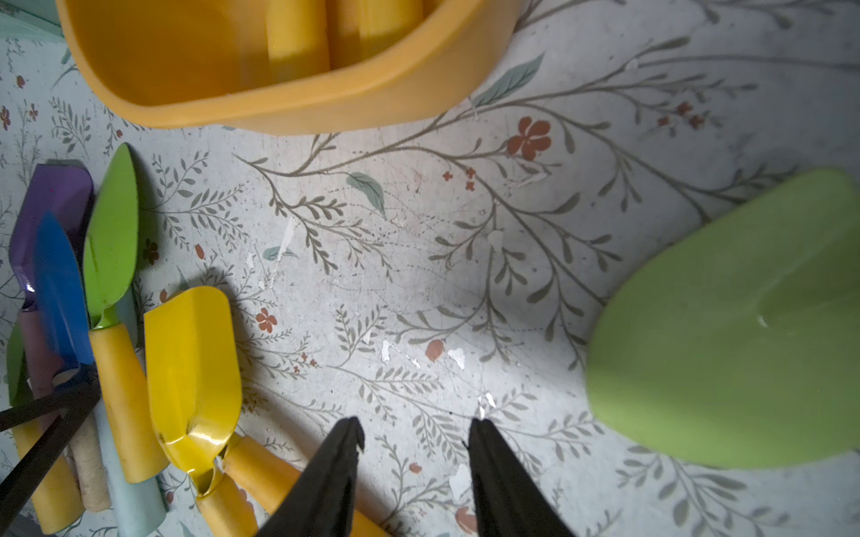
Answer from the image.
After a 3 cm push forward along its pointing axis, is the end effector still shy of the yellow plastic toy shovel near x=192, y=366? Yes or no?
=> Yes.
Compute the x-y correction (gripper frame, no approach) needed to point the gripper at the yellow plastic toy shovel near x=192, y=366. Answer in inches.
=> left 4.8, down 1.2
